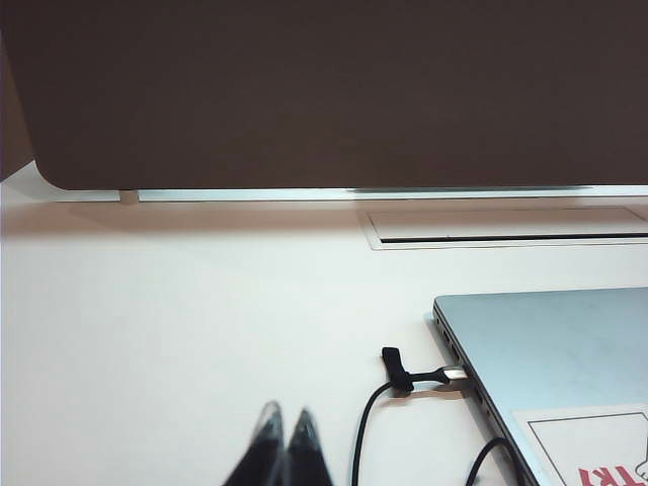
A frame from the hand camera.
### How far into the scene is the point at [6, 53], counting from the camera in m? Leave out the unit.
0.509

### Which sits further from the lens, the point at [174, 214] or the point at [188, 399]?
point at [174, 214]

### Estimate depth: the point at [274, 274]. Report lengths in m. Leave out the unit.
0.468

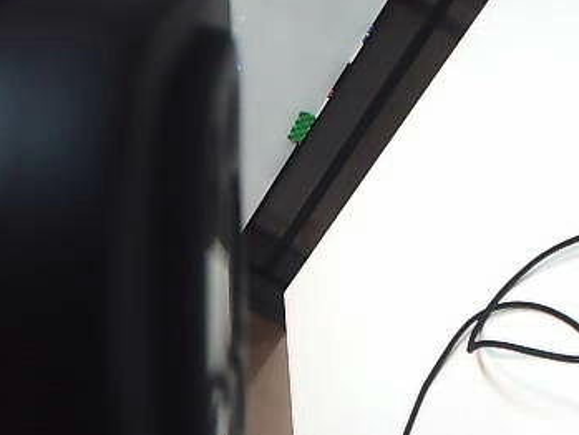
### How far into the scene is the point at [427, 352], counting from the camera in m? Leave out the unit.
0.503

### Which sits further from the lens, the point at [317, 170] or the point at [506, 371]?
point at [317, 170]

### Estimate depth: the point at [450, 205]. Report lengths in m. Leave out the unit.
0.588

